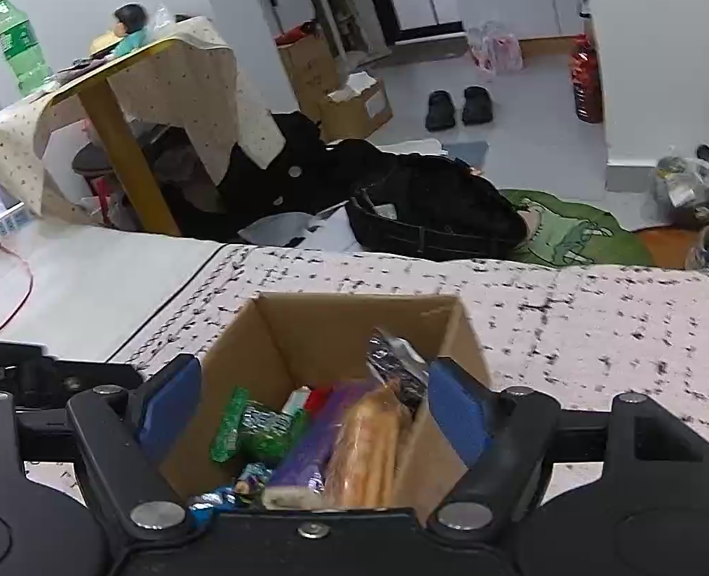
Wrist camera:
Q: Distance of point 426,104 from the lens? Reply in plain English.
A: From the lens, point 426,104 is about 209 cm away.
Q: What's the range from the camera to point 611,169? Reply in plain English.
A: Point 611,169 is at a depth of 122 cm.
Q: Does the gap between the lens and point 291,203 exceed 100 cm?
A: Yep
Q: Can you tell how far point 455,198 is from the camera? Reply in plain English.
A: From where the picture was taken, point 455,198 is about 112 cm away.
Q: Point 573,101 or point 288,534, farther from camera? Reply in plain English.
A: Between point 573,101 and point 288,534, the more distant from the lens is point 573,101.
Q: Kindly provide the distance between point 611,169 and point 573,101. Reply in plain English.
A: The Euclidean distance from point 611,169 to point 573,101 measures 60 cm.
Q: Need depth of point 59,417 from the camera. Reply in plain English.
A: Point 59,417 sits 8 cm from the camera.
